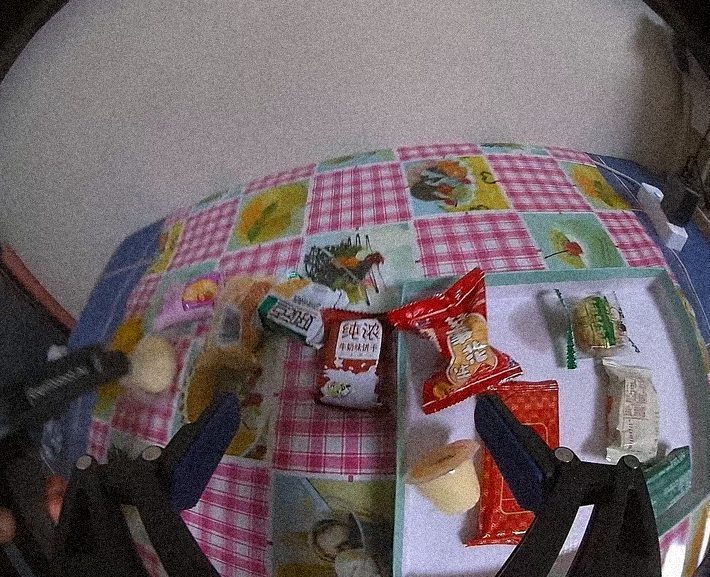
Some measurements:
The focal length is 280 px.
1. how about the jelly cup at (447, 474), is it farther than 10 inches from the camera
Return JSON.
{"estimate": false}
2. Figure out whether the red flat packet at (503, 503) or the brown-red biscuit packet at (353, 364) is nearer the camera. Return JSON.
{"estimate": "red flat packet"}
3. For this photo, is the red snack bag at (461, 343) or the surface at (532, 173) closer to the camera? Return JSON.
{"estimate": "red snack bag at (461, 343)"}
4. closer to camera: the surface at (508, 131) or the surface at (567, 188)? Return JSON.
{"estimate": "surface at (567, 188)"}
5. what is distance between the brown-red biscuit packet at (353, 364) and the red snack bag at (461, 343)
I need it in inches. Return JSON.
{"estimate_in": 3.0}
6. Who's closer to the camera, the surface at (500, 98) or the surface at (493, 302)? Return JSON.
{"estimate": "surface at (493, 302)"}
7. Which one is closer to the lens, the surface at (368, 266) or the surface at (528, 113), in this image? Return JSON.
{"estimate": "surface at (368, 266)"}
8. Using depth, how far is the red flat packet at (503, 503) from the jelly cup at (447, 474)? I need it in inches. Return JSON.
{"estimate_in": 2.2}
